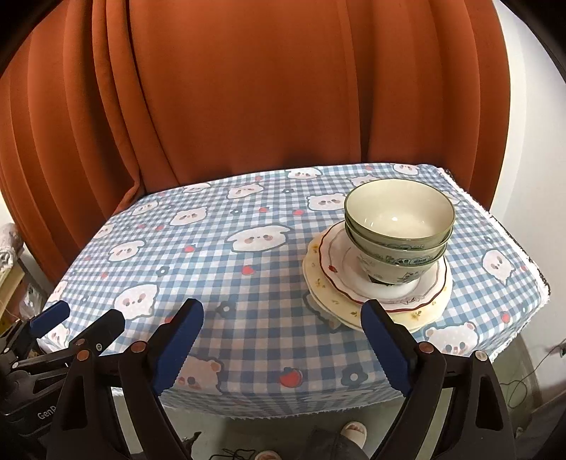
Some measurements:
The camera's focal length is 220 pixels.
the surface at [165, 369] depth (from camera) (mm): 66
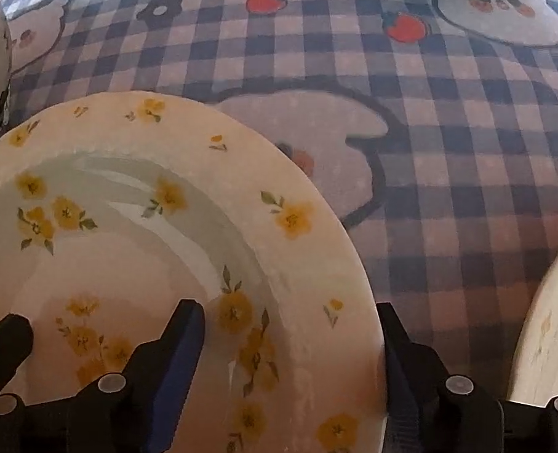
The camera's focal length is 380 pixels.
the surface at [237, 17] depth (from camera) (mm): 183
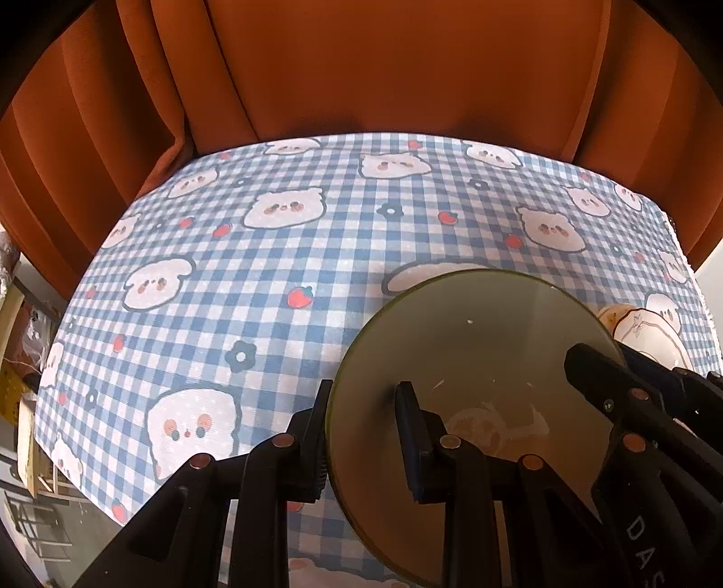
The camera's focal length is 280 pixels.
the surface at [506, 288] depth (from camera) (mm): 113
